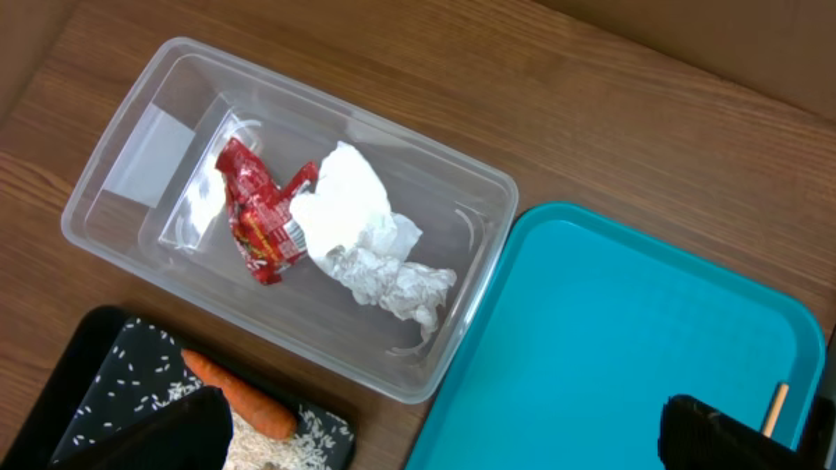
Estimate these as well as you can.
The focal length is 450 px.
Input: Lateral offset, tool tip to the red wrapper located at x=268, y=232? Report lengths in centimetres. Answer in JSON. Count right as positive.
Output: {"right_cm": -16.3}
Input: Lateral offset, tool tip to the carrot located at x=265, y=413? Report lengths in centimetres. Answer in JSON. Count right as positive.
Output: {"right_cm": -16.1}
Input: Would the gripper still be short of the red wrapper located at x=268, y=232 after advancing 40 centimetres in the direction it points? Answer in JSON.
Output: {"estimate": false}
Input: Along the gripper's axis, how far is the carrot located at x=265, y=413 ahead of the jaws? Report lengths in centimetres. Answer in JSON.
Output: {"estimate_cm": 22.4}
